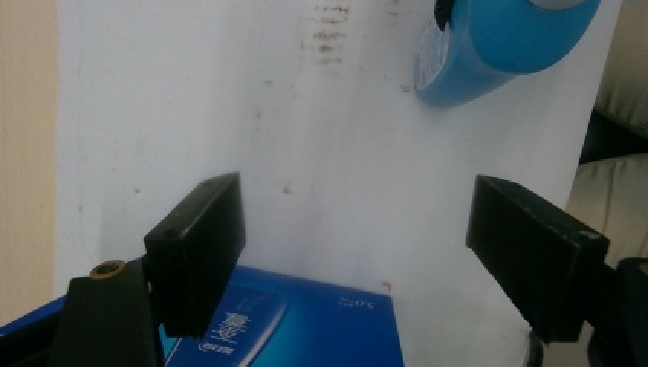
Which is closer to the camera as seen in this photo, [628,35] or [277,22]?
[277,22]

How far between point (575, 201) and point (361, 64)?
350 mm

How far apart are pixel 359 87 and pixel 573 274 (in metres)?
0.26

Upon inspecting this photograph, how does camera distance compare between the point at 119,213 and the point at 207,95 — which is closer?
the point at 207,95

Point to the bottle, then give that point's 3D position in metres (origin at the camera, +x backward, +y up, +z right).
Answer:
[497,46], at (-0.139, 0.058, 0.073)

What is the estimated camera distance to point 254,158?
320 millimetres

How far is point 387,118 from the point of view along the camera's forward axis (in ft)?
0.99

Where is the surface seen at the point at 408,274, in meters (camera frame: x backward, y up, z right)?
(-0.322, -0.088, 0.082)

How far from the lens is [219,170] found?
0.33 metres

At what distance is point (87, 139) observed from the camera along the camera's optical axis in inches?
13.16

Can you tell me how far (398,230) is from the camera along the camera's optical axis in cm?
31.7

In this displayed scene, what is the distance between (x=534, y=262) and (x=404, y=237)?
0.24m

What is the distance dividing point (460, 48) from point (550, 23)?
45mm

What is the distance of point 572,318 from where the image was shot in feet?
0.24

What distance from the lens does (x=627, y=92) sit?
43.2 cm

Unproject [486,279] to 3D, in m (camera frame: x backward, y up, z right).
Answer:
(-0.316, -0.091, 0.156)

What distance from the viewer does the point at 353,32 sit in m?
0.29

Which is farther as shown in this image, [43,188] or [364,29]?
[43,188]
